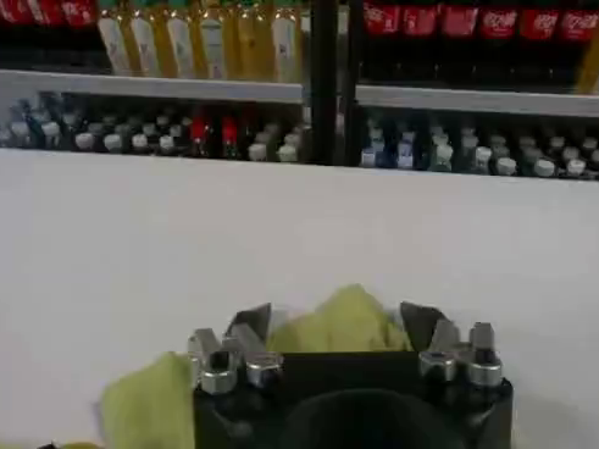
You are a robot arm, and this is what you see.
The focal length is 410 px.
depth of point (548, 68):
74.4 cm
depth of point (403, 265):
25.9 cm
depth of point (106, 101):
115.5 cm
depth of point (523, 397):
18.0 cm
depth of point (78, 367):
20.6 cm
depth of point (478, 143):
95.2 cm
